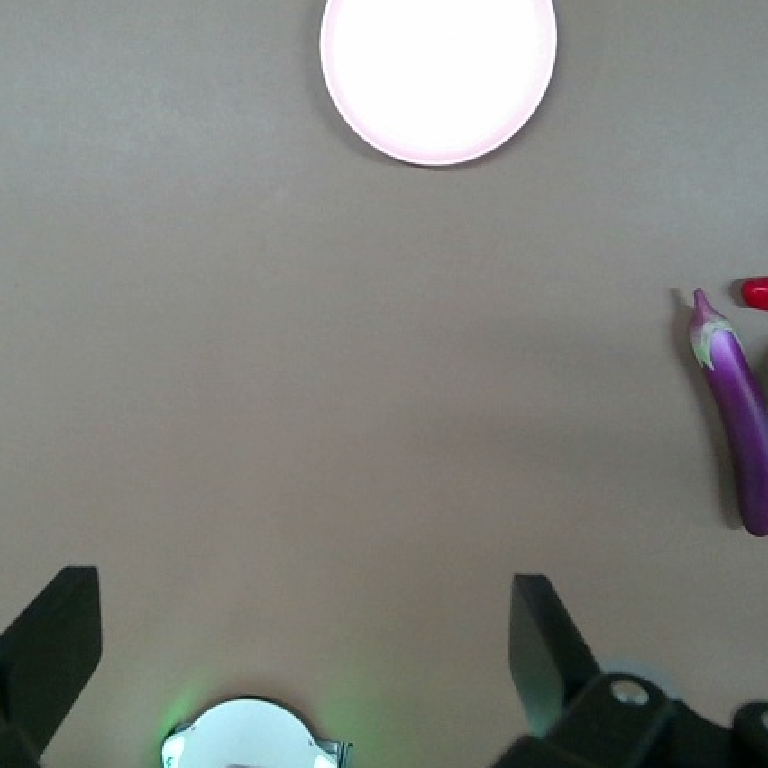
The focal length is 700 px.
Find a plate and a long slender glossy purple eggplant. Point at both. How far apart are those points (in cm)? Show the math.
Plate: at (438, 27), depth ≈ 60.5 cm
Long slender glossy purple eggplant: at (759, 464), depth ≈ 64.4 cm
Difference across the image ≈ 49.1 cm
Depth difference = 64.4 − 60.5 = 3.9 cm
Total distance = √(difference across the image² + depth difference²) = √(49.1² + 3.9²) = 49.3 cm
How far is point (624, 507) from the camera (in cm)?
69.2
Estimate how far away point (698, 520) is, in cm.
69.3
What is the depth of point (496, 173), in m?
0.633
